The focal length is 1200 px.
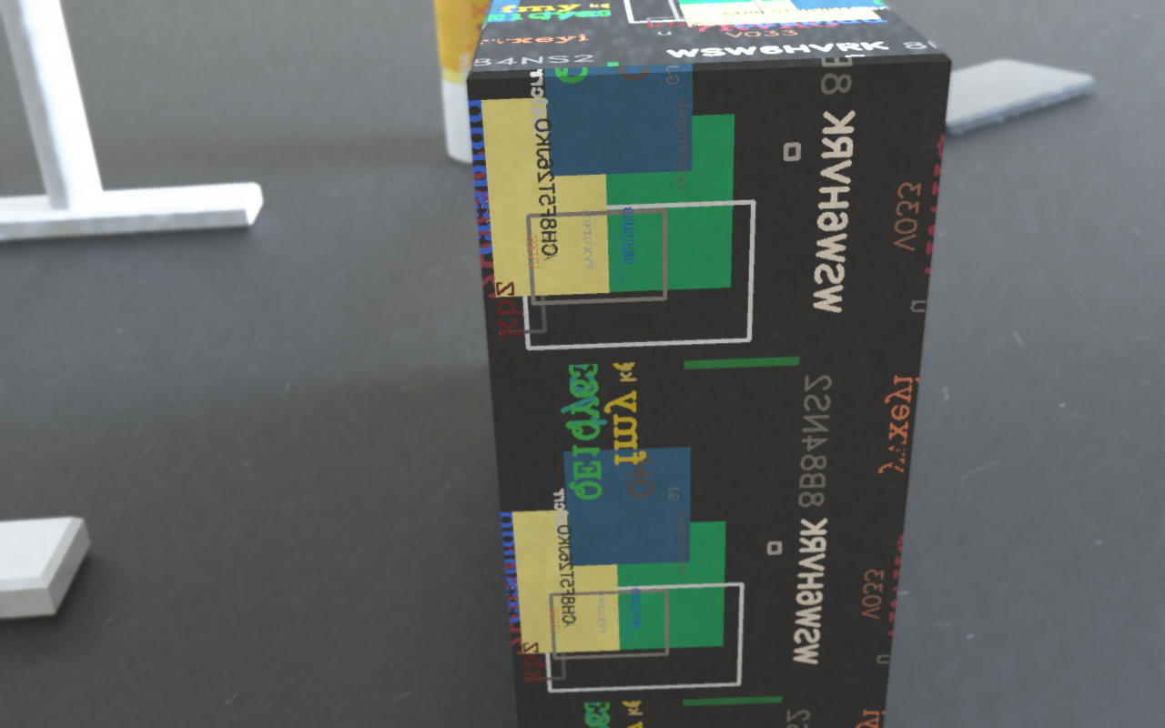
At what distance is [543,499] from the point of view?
178mm

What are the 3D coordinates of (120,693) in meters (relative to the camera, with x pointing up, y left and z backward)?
(-0.076, 0.106, -0.277)

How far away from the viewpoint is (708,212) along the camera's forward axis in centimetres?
15.8

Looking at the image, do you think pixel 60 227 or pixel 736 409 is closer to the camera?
pixel 736 409

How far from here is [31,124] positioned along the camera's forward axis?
0.528 meters

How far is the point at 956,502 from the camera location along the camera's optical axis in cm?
33.3

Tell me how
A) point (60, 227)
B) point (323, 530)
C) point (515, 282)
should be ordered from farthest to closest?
point (60, 227) > point (323, 530) > point (515, 282)

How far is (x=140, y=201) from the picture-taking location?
552mm

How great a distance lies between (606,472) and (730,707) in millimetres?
50

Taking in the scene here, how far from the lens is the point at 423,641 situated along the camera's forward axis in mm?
289

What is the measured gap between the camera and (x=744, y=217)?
0.158 metres

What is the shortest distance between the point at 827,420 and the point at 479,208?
0.192 feet

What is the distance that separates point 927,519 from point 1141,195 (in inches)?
11.67

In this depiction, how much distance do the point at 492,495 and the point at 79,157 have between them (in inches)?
12.01

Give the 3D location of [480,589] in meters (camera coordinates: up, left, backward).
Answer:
(-0.057, 0.026, -0.306)

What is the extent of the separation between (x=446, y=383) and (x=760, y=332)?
9.89 inches

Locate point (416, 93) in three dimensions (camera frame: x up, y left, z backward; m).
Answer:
(0.171, 0.105, -0.759)

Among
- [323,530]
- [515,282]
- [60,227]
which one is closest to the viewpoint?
[515,282]

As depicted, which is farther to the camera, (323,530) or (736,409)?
(323,530)

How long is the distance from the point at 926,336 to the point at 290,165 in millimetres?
358

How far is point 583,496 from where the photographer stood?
178 millimetres

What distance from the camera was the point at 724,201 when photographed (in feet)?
0.516
